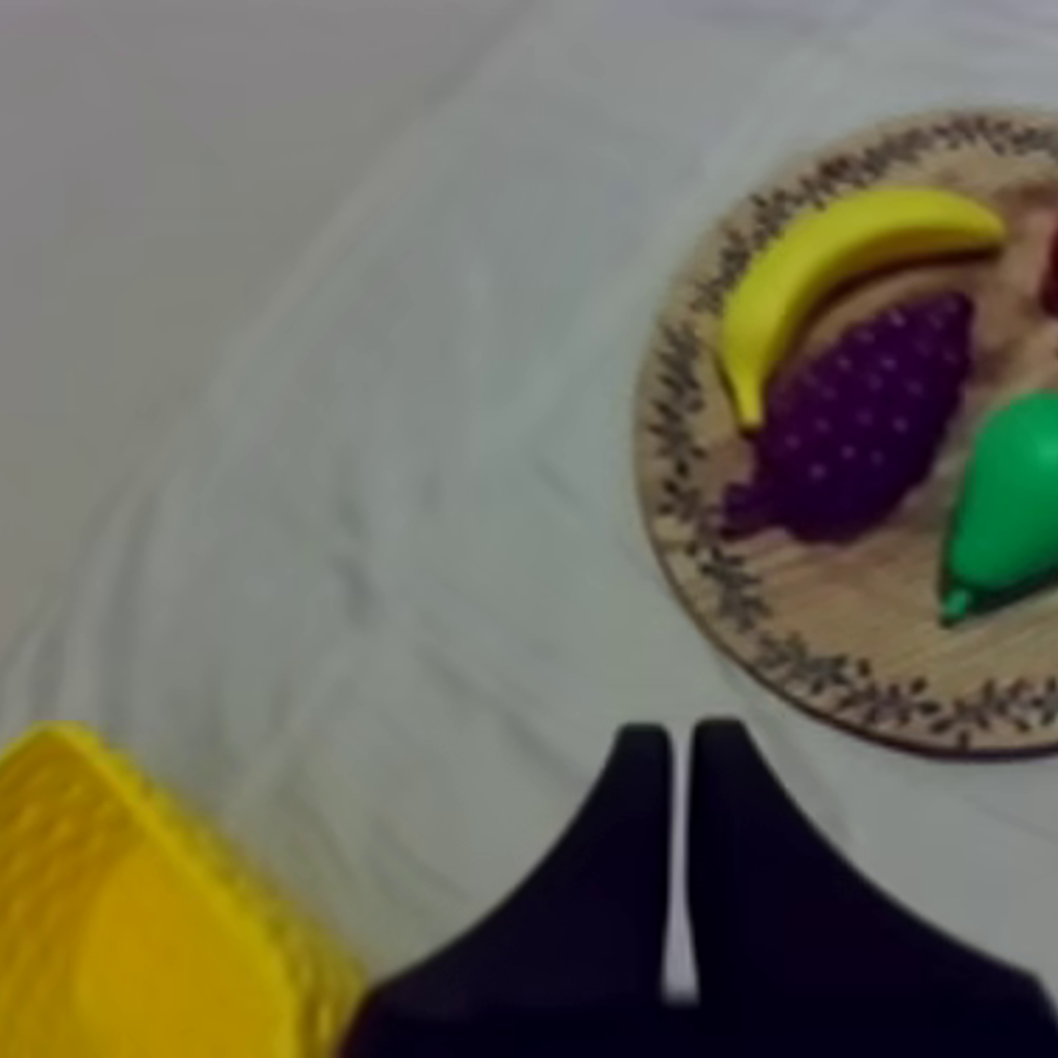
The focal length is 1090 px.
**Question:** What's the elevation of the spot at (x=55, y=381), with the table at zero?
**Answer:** The spot at (x=55, y=381) is 9.2 cm above the table.

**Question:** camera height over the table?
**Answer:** The camera is 44.0 cm above the table.

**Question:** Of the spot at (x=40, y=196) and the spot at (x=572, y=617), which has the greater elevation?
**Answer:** The one that's higher is the spot at (x=40, y=196).

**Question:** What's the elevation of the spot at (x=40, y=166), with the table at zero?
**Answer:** The spot at (x=40, y=166) is 18.4 cm above the table.

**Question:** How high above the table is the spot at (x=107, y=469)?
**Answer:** Relative to the table, the height of the spot at (x=107, y=469) is 2.5 cm.

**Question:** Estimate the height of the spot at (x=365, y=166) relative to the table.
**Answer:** Measured up from the table, the spot at (x=365, y=166) is at 1.6 cm.

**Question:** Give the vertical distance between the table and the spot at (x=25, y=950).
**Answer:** The spot at (x=25, y=950) is 4.4 cm above the table.

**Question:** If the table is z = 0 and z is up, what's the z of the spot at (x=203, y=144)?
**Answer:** Measured up from the table, the spot at (x=203, y=144) is at 11.5 cm.

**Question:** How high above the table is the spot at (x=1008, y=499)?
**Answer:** Measured up from the table, the spot at (x=1008, y=499) is at 5.3 cm.

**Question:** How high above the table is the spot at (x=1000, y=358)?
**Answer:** Relative to the table, the height of the spot at (x=1000, y=358) is 0.0 cm.

